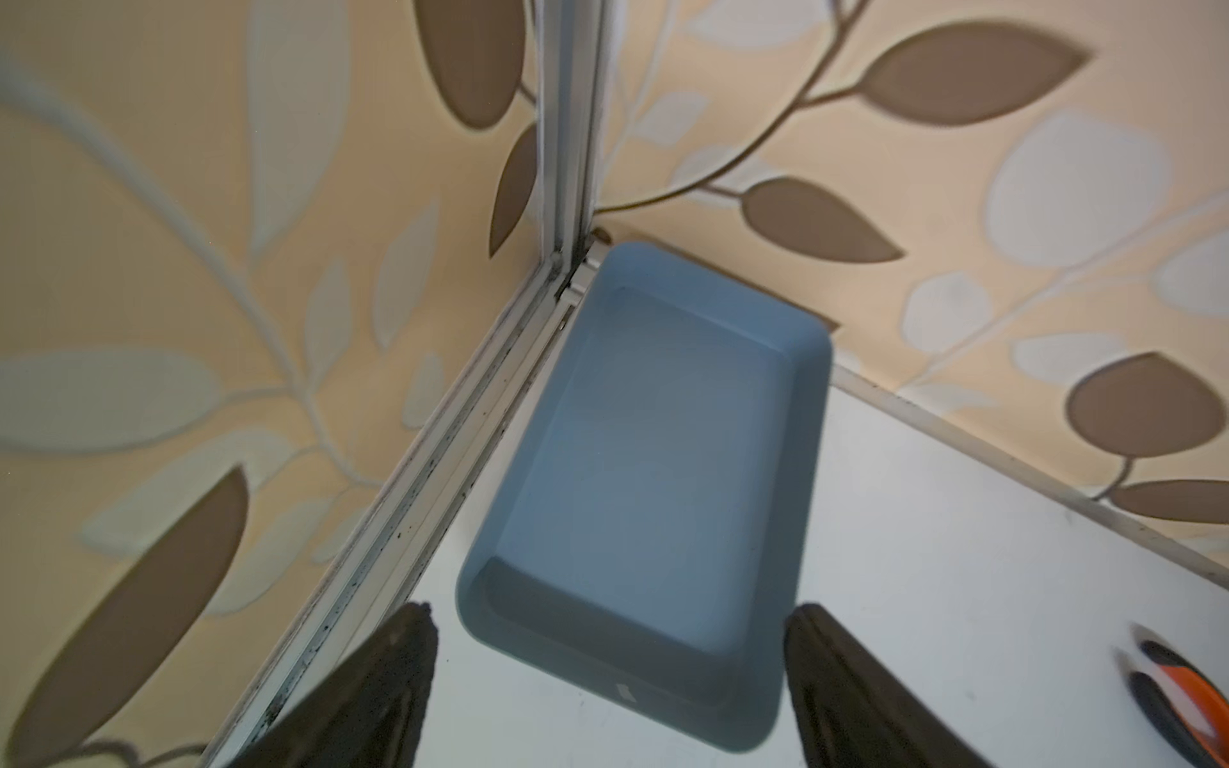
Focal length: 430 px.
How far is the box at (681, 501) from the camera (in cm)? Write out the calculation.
Actual size ~ 29.4 cm
Endpoints: (596, 694), (772, 297)
Apparent size = sqrt((772 - 596)**2 + (694 - 297)**2) = 434 px
Depth = focal length * actual size / apparent size = 430 * 29.4 / 434 = 29.1 cm
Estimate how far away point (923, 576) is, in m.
0.32
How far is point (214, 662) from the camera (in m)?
0.22
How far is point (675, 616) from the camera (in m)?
0.28
